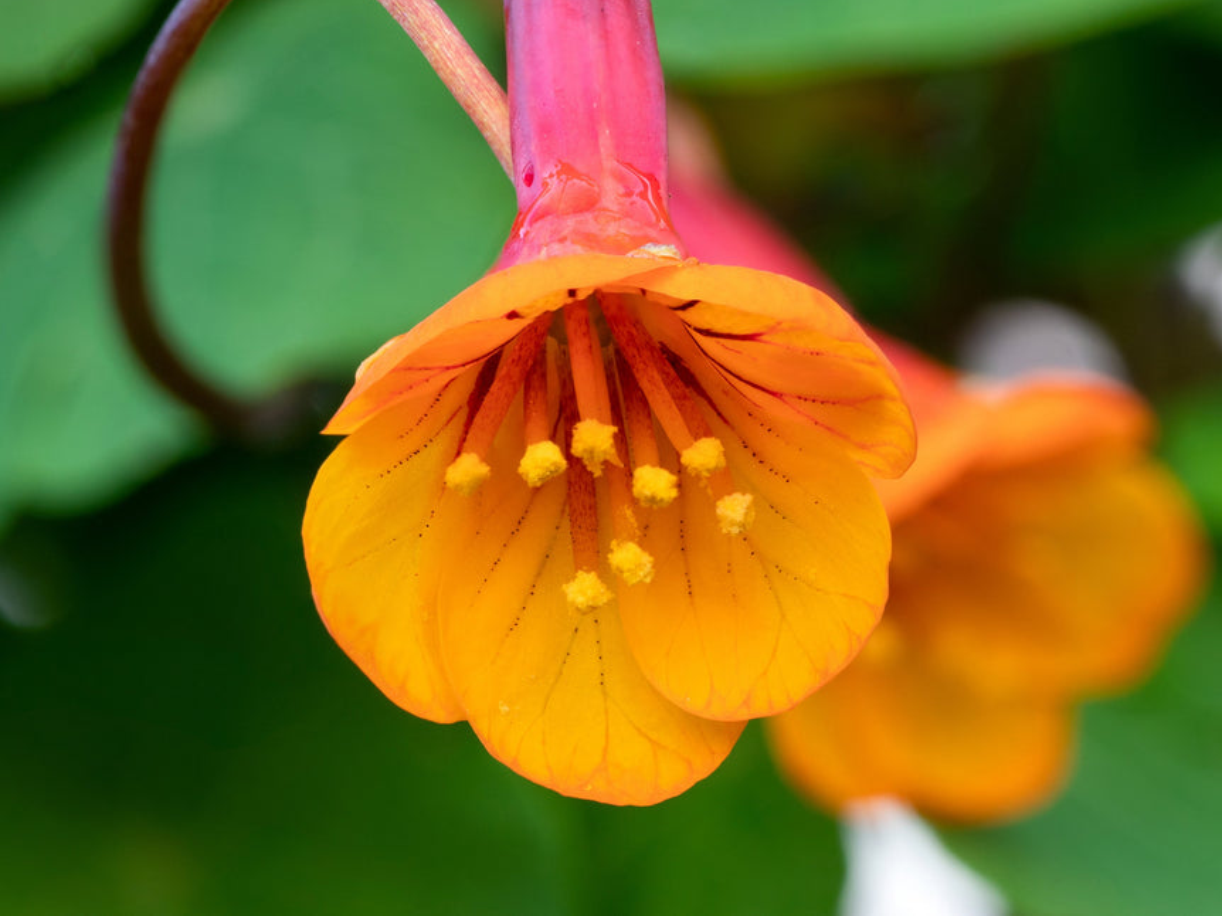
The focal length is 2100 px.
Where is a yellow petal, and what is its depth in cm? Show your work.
Pixel: (556, 655)
Opposite edges: (465, 508), (647, 803)
Apparent size = sqrt((647 - 465)^2 + (803 - 508)^2) = 347 px
Real size ≈ 1.3 cm
Depth = focal length * real size / apparent size = 2100 * 1.3 / 347 = 7.9 cm
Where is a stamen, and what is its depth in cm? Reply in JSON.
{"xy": [581, 499], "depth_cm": 8.3}
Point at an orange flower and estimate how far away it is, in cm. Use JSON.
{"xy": [608, 445], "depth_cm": 8.1}
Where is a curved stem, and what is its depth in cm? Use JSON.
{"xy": [166, 80], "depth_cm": 8.4}
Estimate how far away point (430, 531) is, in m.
0.08
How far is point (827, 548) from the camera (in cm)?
7.6
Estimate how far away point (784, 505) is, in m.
0.08
